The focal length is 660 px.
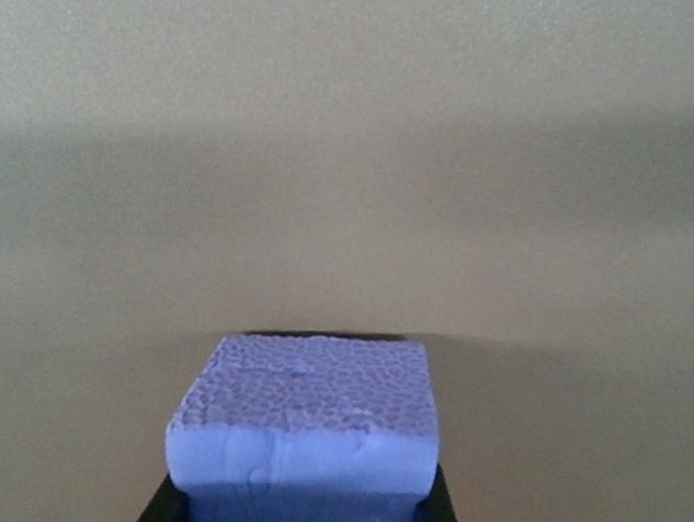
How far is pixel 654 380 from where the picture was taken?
0.20m

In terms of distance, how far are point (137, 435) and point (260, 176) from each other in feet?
0.29

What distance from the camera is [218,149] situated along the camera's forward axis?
17.6 centimetres

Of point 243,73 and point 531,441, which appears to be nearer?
point 243,73

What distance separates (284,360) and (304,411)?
0.092 feet

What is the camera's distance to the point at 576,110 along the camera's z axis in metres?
0.17

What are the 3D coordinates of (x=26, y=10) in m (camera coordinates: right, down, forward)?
(-0.081, -0.063, 0.166)

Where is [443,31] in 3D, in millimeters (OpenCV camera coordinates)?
(25, -59, 168)

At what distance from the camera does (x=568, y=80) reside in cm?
17.2

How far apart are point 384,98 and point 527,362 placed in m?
0.09

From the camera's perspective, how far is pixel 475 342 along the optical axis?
0.632 feet

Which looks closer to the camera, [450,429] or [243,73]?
[243,73]

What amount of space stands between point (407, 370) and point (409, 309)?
0.03 metres

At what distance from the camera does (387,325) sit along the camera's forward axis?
0.19 m

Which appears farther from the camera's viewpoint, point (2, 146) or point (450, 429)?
point (450, 429)

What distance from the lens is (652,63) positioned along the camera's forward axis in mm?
171

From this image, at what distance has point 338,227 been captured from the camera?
182mm

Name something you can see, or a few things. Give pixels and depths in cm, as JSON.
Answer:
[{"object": "purple block", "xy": [301, 505], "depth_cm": 13.8}]
